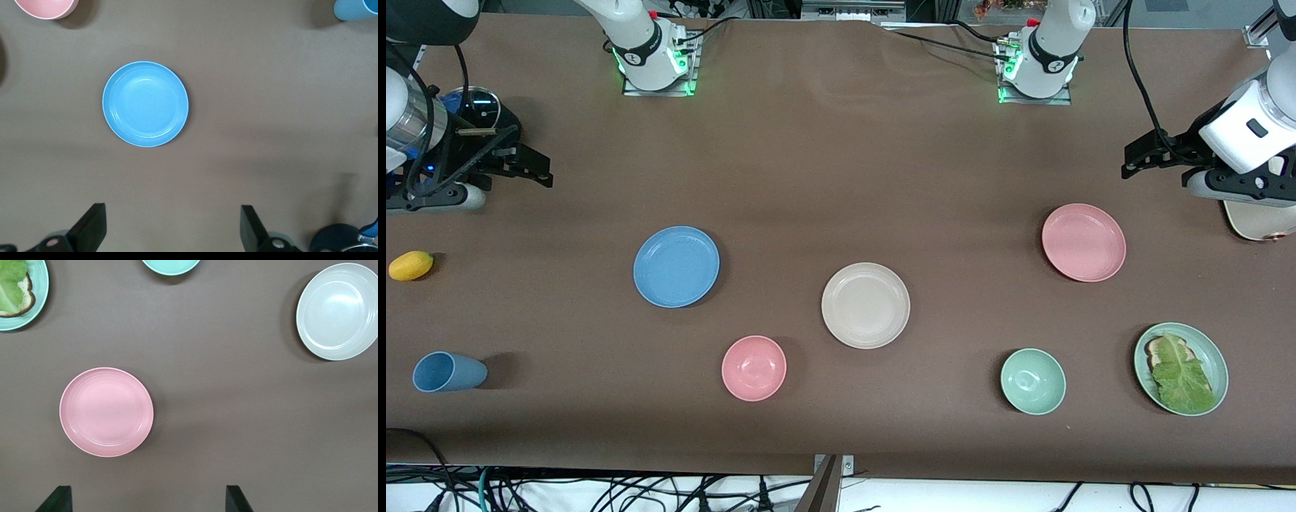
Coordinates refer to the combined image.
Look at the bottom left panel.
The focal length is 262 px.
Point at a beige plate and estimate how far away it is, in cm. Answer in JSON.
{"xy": [339, 310], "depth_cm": 55.2}
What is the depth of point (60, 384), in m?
0.559
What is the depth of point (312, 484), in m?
0.638
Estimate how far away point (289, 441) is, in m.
0.612
